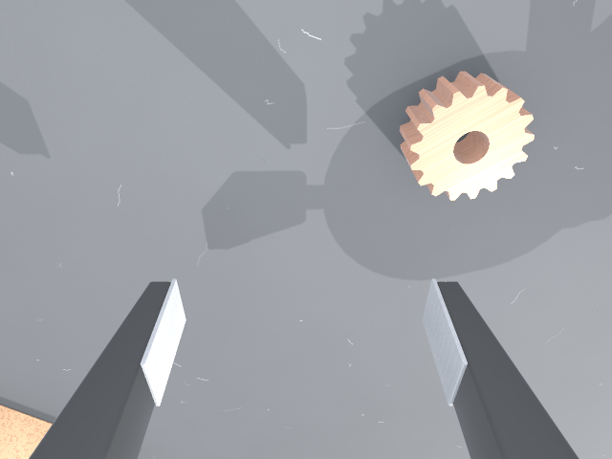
Q: Should the hand be moved left or right to match up with the point at x=351, y=84?
A: right
Q: Do you know how far the fingertips are from the gear in inches? Just the number.
A: 2.7
Q: Determine the axial distance between the fingertips and the point at x=182, y=289. In inches, please. Just the number.
A: 1.2
Q: How far should I advance the hand so its fingertips are level with the point at x=351, y=84 in inches? Just the number.
A: 1.3
